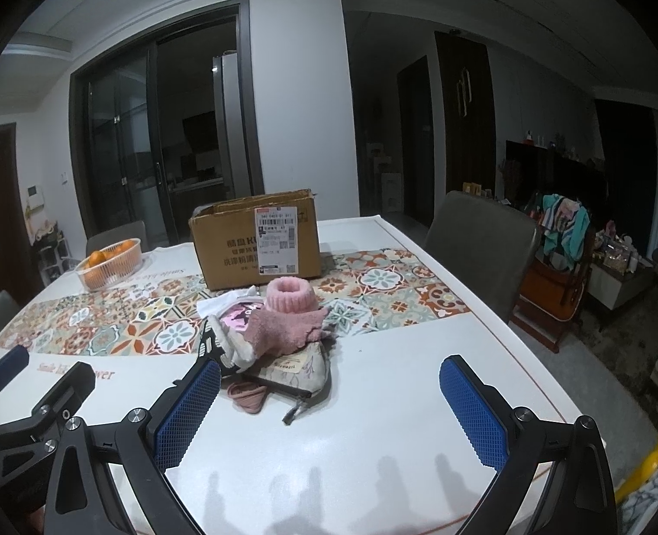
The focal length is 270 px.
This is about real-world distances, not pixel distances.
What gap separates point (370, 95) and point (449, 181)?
1988 millimetres

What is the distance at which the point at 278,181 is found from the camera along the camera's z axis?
1569 mm

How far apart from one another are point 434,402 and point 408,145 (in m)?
3.60

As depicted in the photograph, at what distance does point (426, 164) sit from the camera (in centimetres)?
286.5

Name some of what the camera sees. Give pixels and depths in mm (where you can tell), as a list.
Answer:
- white table [391, 414]: 233 mm
- beige zip pouch [302, 371]: 264 mm
- dusty pink hair tie [248, 395]
- pink fuzzy sock [289, 317]: 323 mm
- open cardboard box [256, 243]: 463 mm

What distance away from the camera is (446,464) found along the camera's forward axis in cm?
17.2

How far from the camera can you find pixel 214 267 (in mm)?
473

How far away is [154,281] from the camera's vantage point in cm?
57.4

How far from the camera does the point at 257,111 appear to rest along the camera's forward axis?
1370mm

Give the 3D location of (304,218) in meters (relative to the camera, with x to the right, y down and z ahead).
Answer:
(-0.043, -0.085, 0.454)

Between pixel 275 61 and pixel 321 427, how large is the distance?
1763 mm

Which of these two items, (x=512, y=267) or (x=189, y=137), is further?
(x=189, y=137)

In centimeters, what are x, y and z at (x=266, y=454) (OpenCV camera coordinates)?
(-5.9, 17.3, 19.9)

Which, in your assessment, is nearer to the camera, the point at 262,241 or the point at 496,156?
the point at 262,241

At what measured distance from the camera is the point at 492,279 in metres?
0.43

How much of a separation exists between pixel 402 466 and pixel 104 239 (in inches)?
48.04

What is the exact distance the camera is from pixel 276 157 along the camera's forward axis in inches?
59.27

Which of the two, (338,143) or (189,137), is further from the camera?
(189,137)
